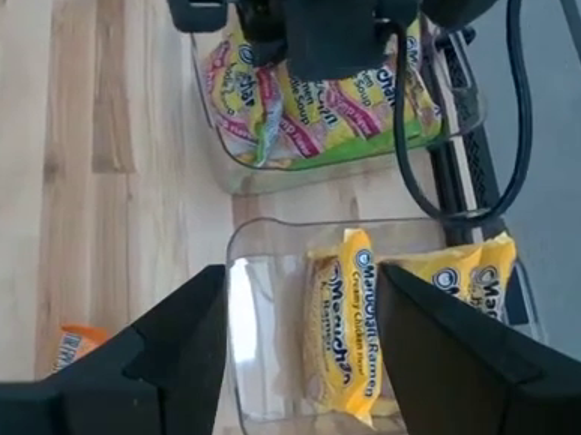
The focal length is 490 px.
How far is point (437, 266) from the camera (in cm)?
41.1
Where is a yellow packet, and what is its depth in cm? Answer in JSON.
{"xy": [343, 345], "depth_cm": 35.8}
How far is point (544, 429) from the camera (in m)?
0.052
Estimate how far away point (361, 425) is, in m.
0.442
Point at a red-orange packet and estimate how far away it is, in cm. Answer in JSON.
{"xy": [81, 338], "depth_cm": 38.5}
